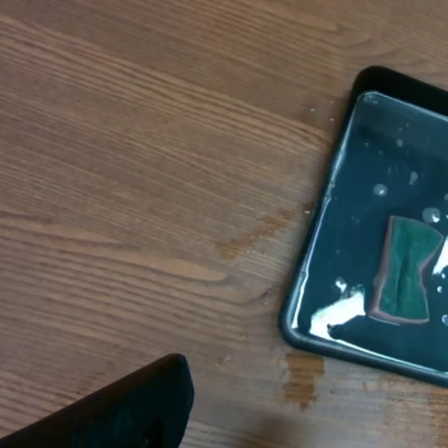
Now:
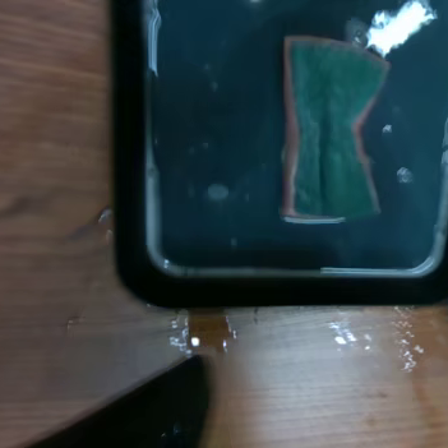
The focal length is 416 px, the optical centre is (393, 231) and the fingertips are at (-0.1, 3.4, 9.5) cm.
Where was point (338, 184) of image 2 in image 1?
[408, 295]
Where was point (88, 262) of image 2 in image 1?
[246, 322]
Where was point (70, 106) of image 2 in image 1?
[272, 234]
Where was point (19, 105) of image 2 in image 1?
[249, 229]
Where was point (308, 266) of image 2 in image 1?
[377, 350]
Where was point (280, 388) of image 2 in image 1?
out of view
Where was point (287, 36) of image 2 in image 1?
[392, 215]
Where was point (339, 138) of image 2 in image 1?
[412, 269]
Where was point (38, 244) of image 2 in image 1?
[226, 304]
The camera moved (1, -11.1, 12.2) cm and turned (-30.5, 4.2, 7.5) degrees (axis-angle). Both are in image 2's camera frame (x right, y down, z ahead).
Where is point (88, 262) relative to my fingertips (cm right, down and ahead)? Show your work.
In image 1: (246, 322)
Lens distortion: small
Corrected for the turn = (246, 322) rotated by (30.5, -4.2, -7.5) degrees = (206, 117)
Parallax in y = 117 - 262 = -145 px
Pixels from centre = 117 - 231 = -114 px
Depth = (focal length * move down - pixels from centre * move ahead) / parallax = (416 * (-11.1) - (-114) * 12.2) / (-145) = (-4617.6 - (-1390.8)) / (-145) = -3226.8 / (-145) = 22.3 cm
Right of the camera ~ -16.5 cm
Down from the camera ~ 1.7 cm
From the fingertips = (right, down, depth) - fingertips = (-16.5, 1.7, 22.3) - (-0.1, 3.4, 9.5) = (-16.4, -1.7, 12.8) cm
Is that point where the fingertips would close? no
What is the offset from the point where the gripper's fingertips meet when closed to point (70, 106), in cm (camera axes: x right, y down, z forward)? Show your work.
In image 1: (272, 234)
Lens distortion: small
Corrected for the turn = (272, 234) rotated by (30.5, -4.2, -7.5) degrees = (202, 10)
Parallax in x = 202 - 70 = 132 px
Pixels from centre = 202 - 393 = -191 px
Depth = (focal length * move right - pixels from centre * move ahead) / parallax = (416 * 1 - (-191) * 12.2) / 132 = (416 - (-2330.2)) / 132 = 2746.2 / 132 = 20.8 cm
Right of the camera ~ -16.4 cm
Down from the camera ~ -6.3 cm
From the fingertips = (right, down, depth) - fingertips = (-16.4, -6.3, 20.8) - (-0.1, 3.4, 9.5) = (-16.3, -9.7, 11.3) cm
Is that point where the fingertips would close? no
